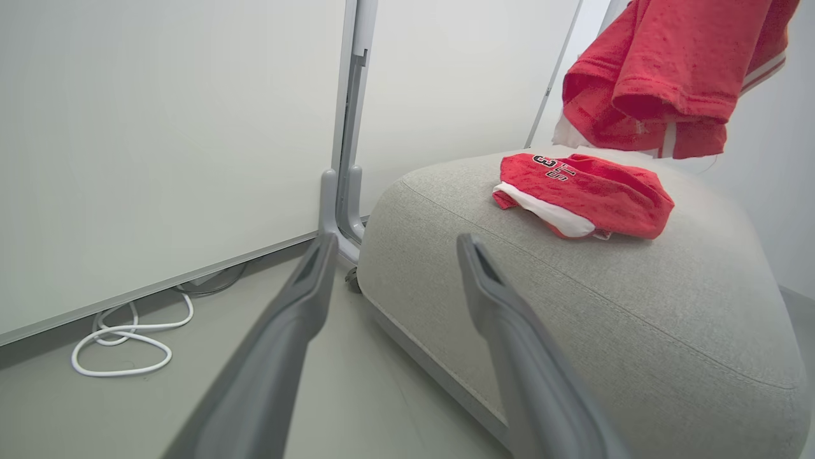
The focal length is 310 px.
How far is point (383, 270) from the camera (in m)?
0.511
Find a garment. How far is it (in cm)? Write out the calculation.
Location: (595, 196)
Edges: (493, 194), (669, 197)
Apparent size = √((669 - 493)² + (197 - 194)²) = 176 px
Real size ≈ 20.9 cm
Distance = focal length · real size / apparent size = 310 · 20.9 / 176 = 36.8 cm
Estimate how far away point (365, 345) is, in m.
0.611
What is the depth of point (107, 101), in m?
0.392
